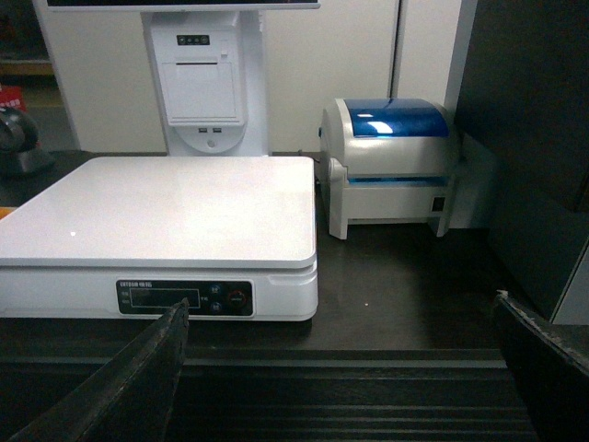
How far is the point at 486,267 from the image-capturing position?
0.48 m

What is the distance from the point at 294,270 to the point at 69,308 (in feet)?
0.75

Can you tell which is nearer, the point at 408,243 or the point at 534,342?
the point at 534,342

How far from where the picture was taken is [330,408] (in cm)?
40.2

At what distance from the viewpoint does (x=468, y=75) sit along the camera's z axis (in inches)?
18.28

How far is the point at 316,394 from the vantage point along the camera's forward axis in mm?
393

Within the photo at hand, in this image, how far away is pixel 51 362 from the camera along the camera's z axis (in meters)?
0.37

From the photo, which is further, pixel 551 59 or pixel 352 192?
pixel 352 192

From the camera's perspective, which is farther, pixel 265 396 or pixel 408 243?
pixel 408 243

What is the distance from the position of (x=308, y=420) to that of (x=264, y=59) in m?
0.54

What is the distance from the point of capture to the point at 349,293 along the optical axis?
441 millimetres

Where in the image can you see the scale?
(166, 206)

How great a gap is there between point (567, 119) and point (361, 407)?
332 millimetres

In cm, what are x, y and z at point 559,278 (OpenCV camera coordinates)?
(26.1, 5.1, 37.2)

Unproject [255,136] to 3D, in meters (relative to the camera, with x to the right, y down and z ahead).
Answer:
(-0.078, -0.159, 0.652)

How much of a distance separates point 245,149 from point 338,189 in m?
0.24

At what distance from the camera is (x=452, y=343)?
14.68 inches

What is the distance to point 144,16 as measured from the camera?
21.31 inches
